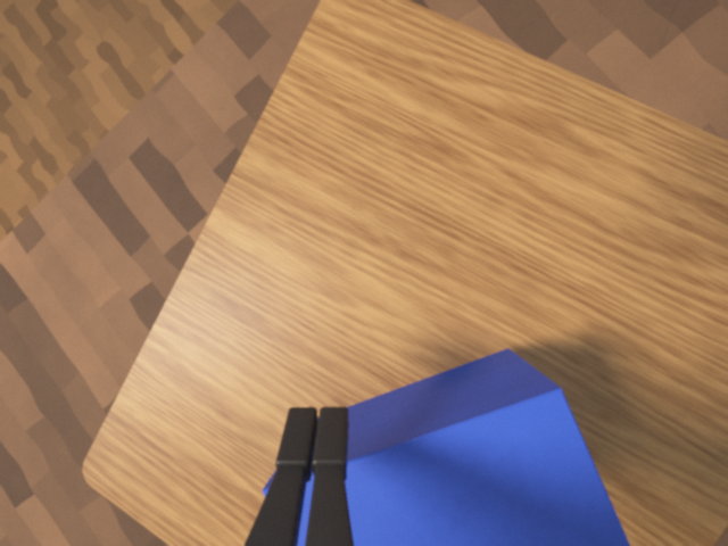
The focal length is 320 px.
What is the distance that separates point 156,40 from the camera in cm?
100.6

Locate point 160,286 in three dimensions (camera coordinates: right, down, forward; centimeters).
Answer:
(-11.7, 0.8, 18.3)

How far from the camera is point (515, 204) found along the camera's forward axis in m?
0.156

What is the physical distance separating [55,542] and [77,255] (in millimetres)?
174

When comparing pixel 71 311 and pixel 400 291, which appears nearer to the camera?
pixel 400 291

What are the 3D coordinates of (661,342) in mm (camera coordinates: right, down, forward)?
(138, 32, 148)

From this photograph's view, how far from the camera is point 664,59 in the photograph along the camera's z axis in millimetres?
148

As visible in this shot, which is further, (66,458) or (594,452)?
(66,458)

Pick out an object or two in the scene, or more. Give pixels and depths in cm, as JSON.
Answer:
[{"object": "block", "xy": [473, 464], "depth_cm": 10.5}]

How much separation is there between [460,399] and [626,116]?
15.2cm

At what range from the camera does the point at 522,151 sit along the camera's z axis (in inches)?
6.14

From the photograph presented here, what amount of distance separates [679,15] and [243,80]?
0.215 m

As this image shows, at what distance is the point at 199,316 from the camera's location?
17.9 cm

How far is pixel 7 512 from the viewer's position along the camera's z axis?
0.197m

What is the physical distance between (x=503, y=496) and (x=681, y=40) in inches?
8.32

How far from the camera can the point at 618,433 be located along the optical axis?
0.493 ft

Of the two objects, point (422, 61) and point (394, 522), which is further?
point (422, 61)

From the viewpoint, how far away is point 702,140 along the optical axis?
0.477ft
